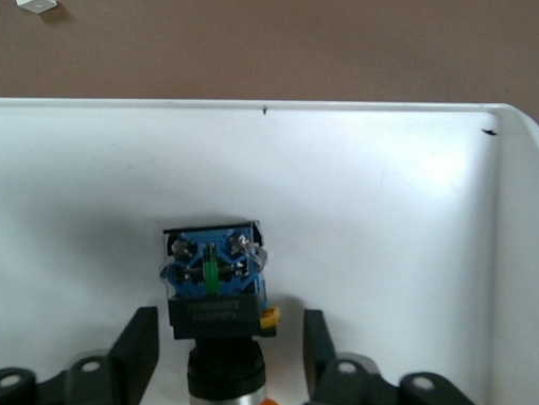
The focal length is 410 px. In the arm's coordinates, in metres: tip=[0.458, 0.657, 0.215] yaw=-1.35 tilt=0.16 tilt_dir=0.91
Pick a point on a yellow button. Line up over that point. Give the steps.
Yellow button: pixel (214, 294)
Going straight down, the gripper lands at: (232, 328)
Error right in the image ≈ -0.003 m
Error up in the image ≈ 0.018 m
Image right, in the arm's axes = (cos(yaw), sin(yaw)) = (cos(-1.35), sin(-1.35)) = (0.219, -0.976)
Image up, in the arm's axes = (-sin(yaw), cos(yaw)) = (0.976, 0.219)
Move = error right · image right + error up · image up = -0.003 · (0.219, -0.976) + 0.018 · (0.976, 0.219) = (0.017, 0.007) m
Goal = tip + move = (0.458, 0.657) + (0.017, 0.007) = (0.475, 0.664) m
Length of the move = √(0.017² + 0.007²) = 0.018 m
Already lined up (within 0.02 m)? 0.018 < 0.02, so yes
